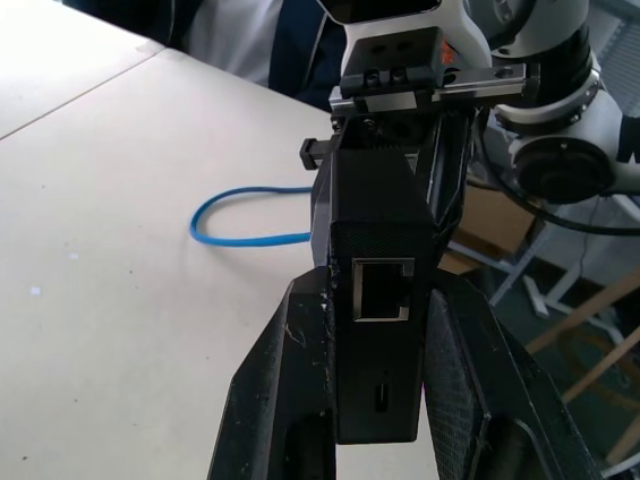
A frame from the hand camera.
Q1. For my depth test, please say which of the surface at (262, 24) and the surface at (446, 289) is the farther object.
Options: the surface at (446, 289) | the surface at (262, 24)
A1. the surface at (262, 24)

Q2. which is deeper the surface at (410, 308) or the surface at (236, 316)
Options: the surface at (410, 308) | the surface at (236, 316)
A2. the surface at (236, 316)

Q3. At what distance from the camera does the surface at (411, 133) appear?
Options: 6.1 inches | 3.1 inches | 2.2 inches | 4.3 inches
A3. 6.1 inches

